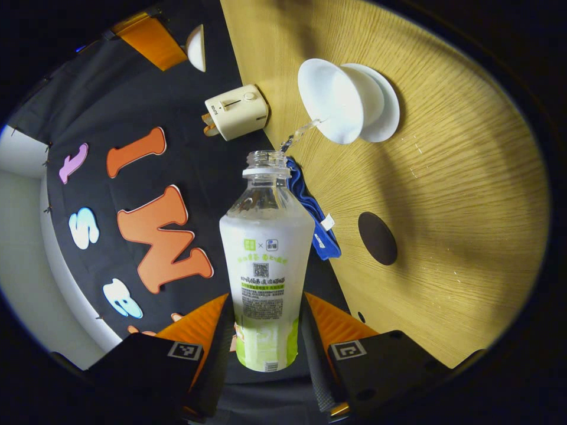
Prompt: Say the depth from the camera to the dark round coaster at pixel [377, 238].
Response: 0.256 m

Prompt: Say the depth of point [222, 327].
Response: 0.081 m

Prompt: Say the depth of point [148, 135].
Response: 0.570 m

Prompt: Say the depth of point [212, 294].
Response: 0.538 m

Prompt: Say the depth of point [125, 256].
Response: 0.520 m

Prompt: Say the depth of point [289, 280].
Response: 0.095 m

